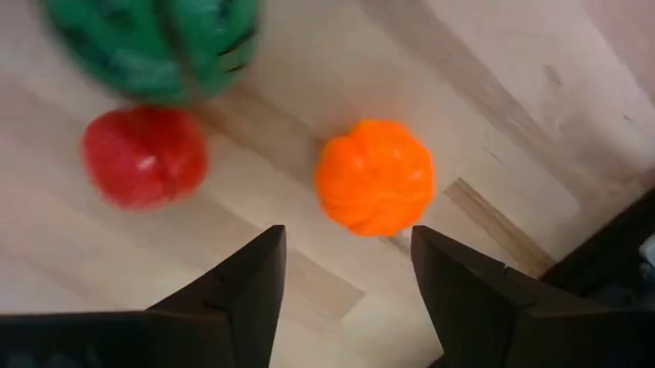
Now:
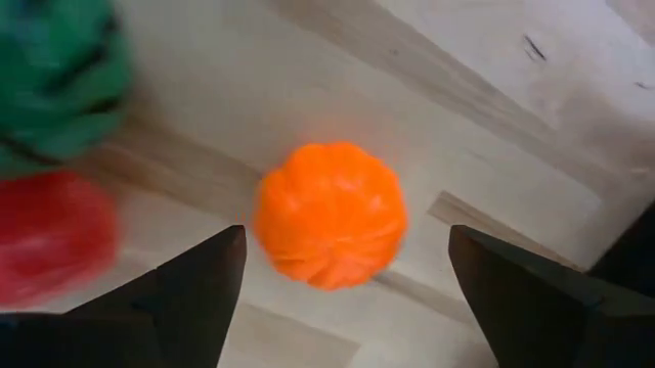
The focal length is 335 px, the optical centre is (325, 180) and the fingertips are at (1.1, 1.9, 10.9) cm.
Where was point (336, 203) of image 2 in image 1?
[389, 167]
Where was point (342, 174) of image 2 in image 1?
[395, 146]
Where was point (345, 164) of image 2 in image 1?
[397, 139]
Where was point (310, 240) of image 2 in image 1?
[365, 193]
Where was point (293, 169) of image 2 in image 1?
[359, 136]
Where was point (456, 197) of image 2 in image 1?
[468, 184]
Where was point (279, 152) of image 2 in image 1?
[339, 124]
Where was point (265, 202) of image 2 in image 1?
[330, 159]
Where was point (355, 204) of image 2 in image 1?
[402, 172]
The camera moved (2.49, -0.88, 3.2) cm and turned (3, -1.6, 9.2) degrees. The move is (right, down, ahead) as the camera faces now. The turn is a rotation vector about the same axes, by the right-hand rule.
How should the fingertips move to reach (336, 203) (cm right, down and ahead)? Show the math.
Same point in image 1: (389, 167)
Lens distortion: small
Without the rotation = (389, 167) rotated by (-3, 1.6, -9.2) degrees = (397, 174)
Disparity in x = 397 − 336 = 61 px
Pixels from centre = 397 − 325 = 72 px
Depth = (focal length × move right − pixels from centre × move ahead) ÷ disparity = (335 × 2.49 − 72 × 3.2) ÷ 61 = (834.15 − 230.4) ÷ 61 = 603.75 ÷ 61 = 9.9 cm
Right of the camera = (x − centre x) × depth ÷ focal length = (336 − 325) × 9.9 ÷ 335 = 0.3 cm
Down from the camera = (y − centre y) × depth ÷ focal length = (203 − 180) × 9.9 ÷ 335 = 0.7 cm
Offset = (right, down, depth) − fingertips = (0.3, 0.7, 9.9) − (1.1, 1.9, 10.9) = (-0.8, -1.2, -1.0) cm
If I closed now, would that point be between the fingertips? maybe
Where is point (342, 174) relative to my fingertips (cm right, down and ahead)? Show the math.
Same point in image 1: (395, 146)
Lens distortion: small
Without the rotation = (395, 146) rotated by (-3, 1.6, -9.2) degrees = (399, 152)
Disparity in x = 399 − 342 = 57 px
Pixels from centre = 399 − 325 = 74 px
Depth = (focal length × move right − pixels from centre × move ahead) ÷ disparity = (335 × 2.49 − 74 × 3.2) ÷ 57 = (834.15 − 236.8) ÷ 57 = 597.35 ÷ 57 = 10.5 cm
Right of the camera = (x − centre x) × depth ÷ focal length = (342 − 325) × 10.5 ÷ 335 = 0.5 cm
Down from the camera = (y − centre y) × depth ÷ focal length = (174 − 180) × 10.5 ÷ 335 = -0.2 cm
Offset = (right, down, depth) − fingertips = (0.5, -0.2, 10.5) − (1.1, 1.9, 10.9) = (-0.6, -2.1, -0.4) cm
If I closed now, would that point be between the fingertips? no
